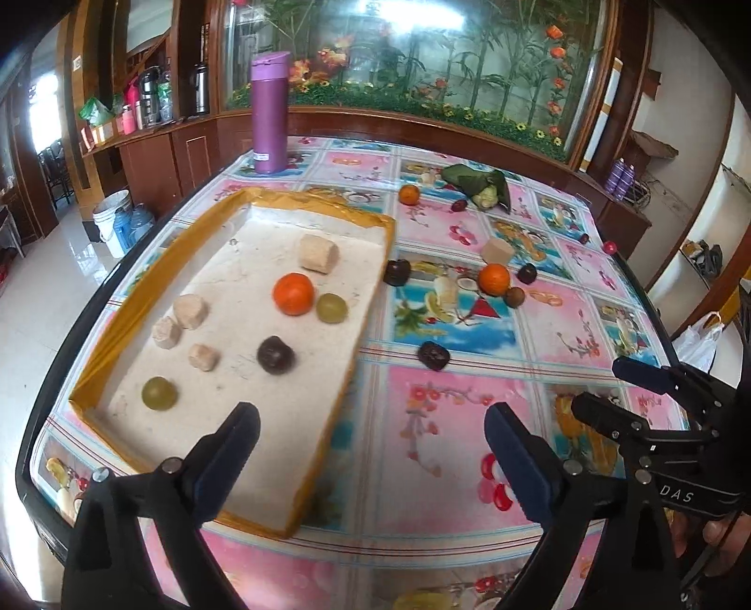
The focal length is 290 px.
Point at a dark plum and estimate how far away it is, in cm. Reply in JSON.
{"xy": [433, 355], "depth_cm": 21.5}
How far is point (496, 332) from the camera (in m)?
0.257
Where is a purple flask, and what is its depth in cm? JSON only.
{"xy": [269, 113], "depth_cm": 34.8}
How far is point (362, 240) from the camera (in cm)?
30.9
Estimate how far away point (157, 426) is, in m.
0.157
